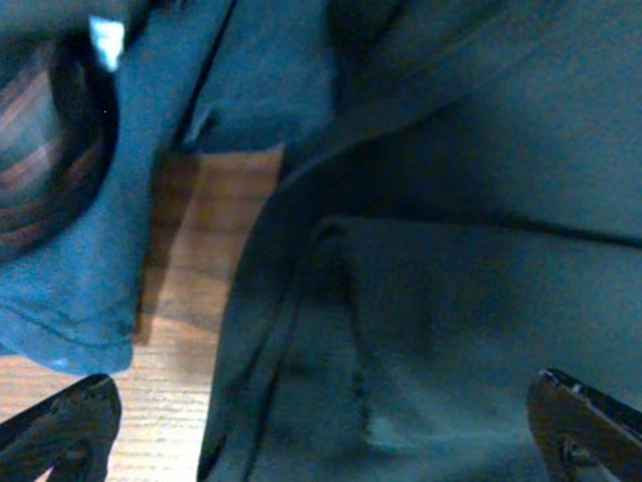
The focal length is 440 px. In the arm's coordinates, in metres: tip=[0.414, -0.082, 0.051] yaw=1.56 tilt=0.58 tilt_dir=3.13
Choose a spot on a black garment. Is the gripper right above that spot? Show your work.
Black garment: at (499, 236)
Going straight down, the gripper lands at: (322, 358)
Offset right in the picture: about 0.063 m
Offset up in the picture: about 0.044 m
Picture right, in the arm's axes = (cos(yaw), sin(yaw)) = (cos(1.56), sin(1.56)) = (0.011, 1.000)
Picture up, in the arm's axes = (-sin(yaw), cos(yaw)) = (-1.000, 0.011)
Move = offset right * picture right + offset up * picture up = 0.063 * (0.011, 1.000) + 0.044 * (-1.000, 0.011) = (-0.043, 0.063) m
New position = tip + move = (0.414, -0.082) + (-0.043, 0.063) = (0.371, -0.019) m
Distance to move = sqrt((-0.043)^2 + 0.063^2) = 0.076 m
Lined up (within 0.02 m)? 0.076 >= 0.02, so no
